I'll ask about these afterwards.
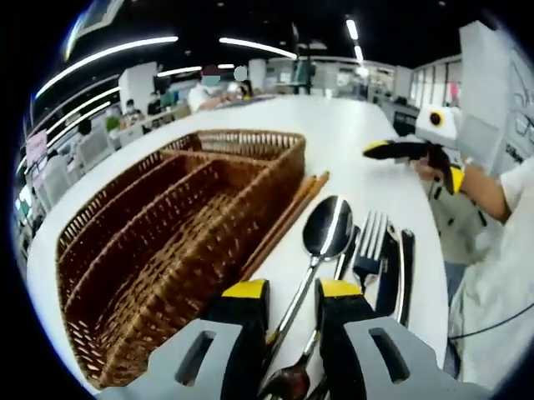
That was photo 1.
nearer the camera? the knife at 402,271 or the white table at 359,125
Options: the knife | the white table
the knife
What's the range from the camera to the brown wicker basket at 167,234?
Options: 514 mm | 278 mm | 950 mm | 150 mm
150 mm
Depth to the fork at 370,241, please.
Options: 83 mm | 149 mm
149 mm
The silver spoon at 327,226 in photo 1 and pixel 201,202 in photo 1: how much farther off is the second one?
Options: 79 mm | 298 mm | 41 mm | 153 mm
41 mm
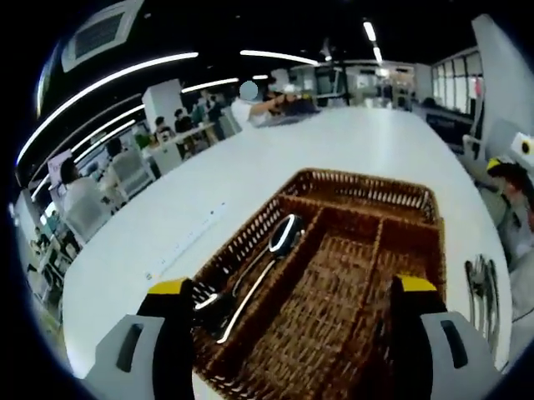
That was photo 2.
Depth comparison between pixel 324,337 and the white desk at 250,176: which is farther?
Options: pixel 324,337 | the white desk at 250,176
the white desk at 250,176
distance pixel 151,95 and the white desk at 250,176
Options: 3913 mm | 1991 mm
3913 mm
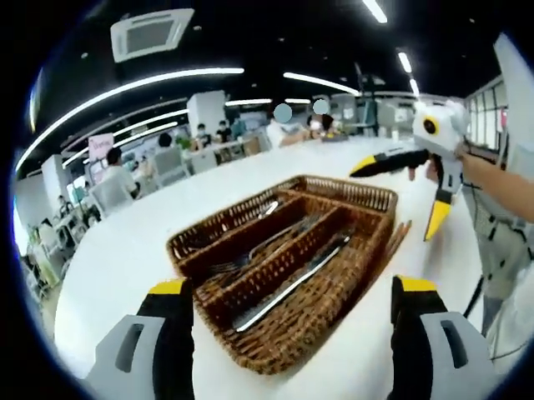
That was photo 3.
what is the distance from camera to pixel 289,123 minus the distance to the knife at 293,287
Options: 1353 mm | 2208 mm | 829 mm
1353 mm
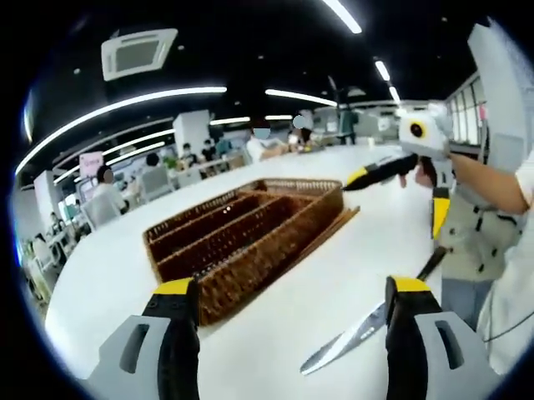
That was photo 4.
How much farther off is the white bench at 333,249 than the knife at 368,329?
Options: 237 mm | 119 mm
119 mm
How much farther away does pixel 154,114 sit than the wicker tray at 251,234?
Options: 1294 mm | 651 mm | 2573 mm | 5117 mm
2573 mm
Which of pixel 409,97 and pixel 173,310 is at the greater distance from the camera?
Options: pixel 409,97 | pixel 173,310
pixel 409,97
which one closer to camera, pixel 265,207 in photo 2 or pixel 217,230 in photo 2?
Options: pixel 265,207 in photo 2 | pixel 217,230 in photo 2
pixel 265,207 in photo 2
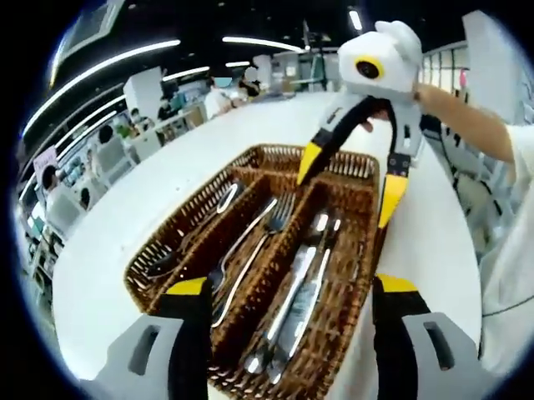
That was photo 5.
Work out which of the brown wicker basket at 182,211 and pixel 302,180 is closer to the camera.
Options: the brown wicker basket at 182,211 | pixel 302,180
pixel 302,180
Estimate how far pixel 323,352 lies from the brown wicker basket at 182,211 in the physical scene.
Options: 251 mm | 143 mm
251 mm
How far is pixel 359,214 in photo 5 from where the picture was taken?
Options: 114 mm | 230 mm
230 mm
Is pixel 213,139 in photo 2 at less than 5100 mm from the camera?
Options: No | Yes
Yes
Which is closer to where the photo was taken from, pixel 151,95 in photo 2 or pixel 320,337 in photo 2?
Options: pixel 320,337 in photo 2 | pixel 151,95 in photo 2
pixel 320,337 in photo 2
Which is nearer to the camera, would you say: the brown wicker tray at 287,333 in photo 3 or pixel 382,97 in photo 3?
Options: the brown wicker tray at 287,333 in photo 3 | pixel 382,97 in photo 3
the brown wicker tray at 287,333 in photo 3
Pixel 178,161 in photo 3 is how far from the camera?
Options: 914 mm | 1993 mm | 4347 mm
1993 mm
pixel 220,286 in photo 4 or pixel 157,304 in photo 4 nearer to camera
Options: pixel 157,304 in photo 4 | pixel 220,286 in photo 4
pixel 157,304 in photo 4
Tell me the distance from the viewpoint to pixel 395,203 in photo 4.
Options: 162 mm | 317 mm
317 mm
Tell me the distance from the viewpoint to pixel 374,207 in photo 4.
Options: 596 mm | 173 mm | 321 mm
321 mm
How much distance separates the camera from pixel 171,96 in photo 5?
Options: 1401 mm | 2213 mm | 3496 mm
2213 mm
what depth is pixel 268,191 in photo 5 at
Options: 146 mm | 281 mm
281 mm
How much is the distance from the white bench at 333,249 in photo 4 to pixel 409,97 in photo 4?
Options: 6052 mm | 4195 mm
6052 mm
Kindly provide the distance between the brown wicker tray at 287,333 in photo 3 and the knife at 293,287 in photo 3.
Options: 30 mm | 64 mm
64 mm
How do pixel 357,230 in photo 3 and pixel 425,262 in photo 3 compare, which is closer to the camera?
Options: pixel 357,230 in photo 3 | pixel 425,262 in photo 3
pixel 425,262 in photo 3
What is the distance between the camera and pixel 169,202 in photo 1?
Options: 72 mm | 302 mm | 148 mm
148 mm
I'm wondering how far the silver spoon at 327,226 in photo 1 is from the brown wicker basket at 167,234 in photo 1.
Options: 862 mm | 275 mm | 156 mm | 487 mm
156 mm
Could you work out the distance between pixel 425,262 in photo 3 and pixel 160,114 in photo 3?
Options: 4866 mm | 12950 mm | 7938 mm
4866 mm
